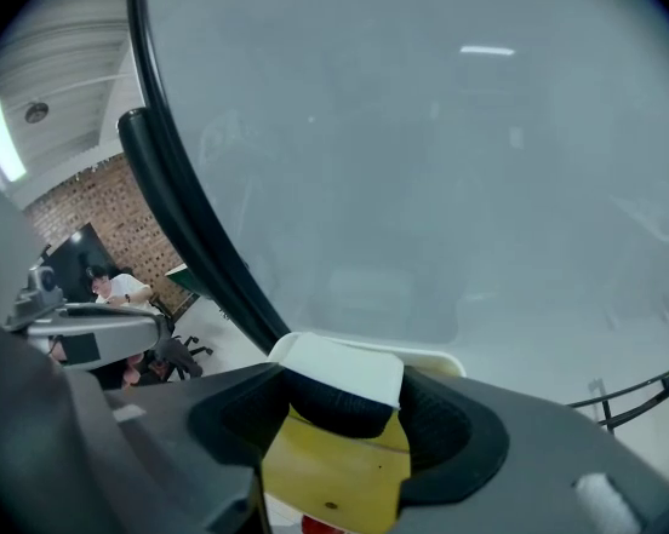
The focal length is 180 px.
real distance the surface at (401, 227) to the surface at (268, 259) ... 6.3 centimeters
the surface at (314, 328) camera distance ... 11.5 centimeters
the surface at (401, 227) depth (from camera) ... 5.7 centimeters
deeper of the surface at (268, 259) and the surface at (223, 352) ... the surface at (223, 352)
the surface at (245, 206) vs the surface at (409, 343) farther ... the surface at (409, 343)
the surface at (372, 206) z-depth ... 5.6 centimeters
